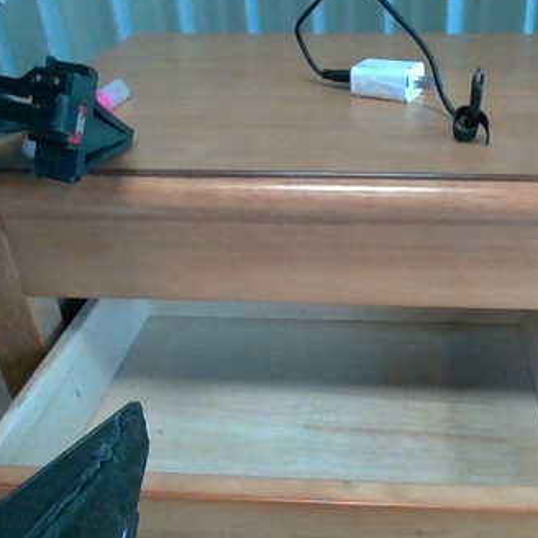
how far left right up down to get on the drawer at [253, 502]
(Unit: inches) That's 2 inches left and 6 inches down.
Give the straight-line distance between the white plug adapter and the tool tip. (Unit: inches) About 16 inches straight-line.
